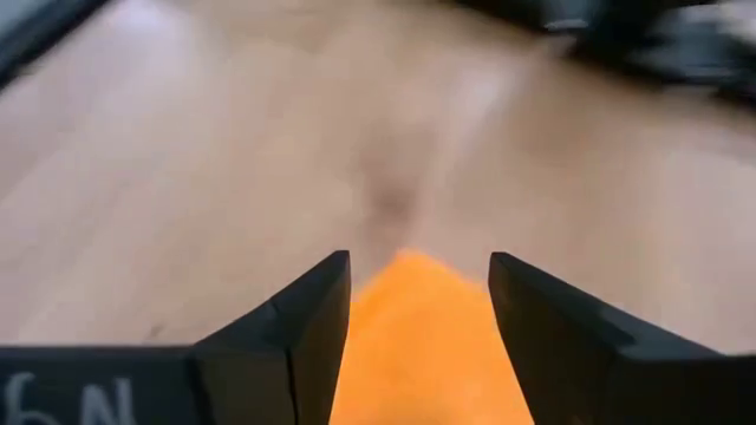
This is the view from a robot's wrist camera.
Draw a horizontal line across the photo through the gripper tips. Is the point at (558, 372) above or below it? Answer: Below
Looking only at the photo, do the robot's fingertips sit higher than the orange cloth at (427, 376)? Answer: Yes
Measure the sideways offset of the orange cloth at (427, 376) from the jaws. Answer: Right by 0.4 inches
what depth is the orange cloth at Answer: About 6.5 inches
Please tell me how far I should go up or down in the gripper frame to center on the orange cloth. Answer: Down by 2.6 inches
